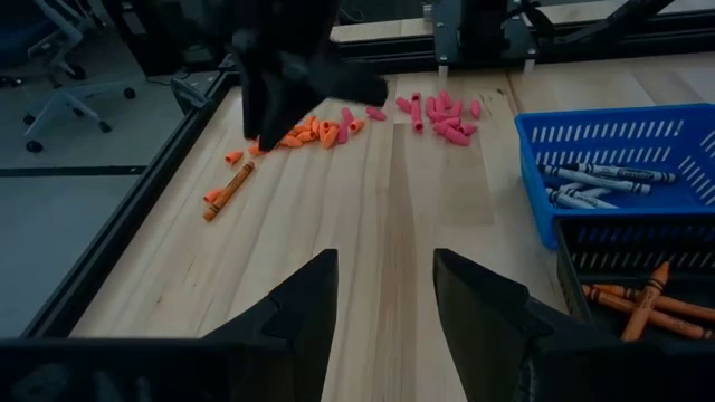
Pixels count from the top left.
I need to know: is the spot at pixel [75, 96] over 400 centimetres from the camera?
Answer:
no
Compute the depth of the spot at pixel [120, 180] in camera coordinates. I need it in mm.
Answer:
Somewhere near 1806 millimetres.
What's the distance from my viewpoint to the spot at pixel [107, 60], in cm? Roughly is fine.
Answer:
294 centimetres from the camera.
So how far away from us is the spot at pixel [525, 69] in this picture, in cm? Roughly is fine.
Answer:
I'd estimate 45 centimetres.
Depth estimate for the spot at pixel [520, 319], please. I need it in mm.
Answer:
Roughly 64 millimetres from the viewpoint.
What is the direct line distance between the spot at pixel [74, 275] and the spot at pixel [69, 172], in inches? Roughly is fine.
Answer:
roughly 83 inches
